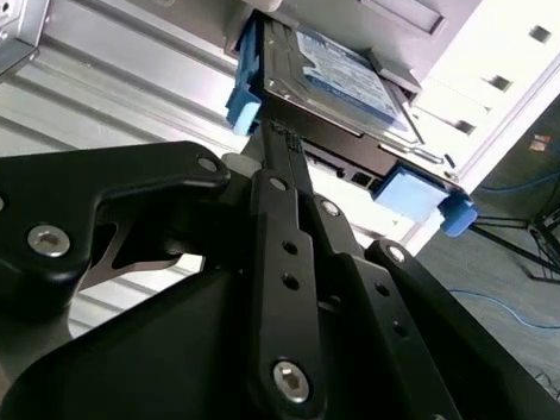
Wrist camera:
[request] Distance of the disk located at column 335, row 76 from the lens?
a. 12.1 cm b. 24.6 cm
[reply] b
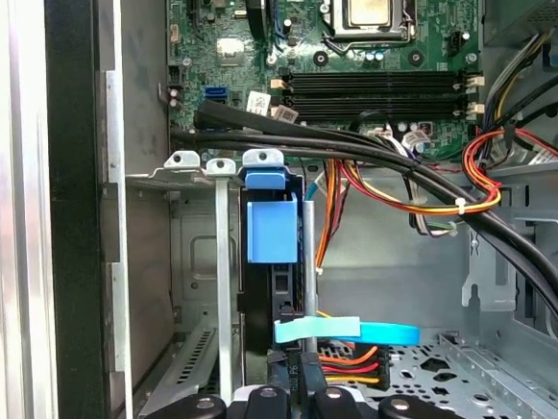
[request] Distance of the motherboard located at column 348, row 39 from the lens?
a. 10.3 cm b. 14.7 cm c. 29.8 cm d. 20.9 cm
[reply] c
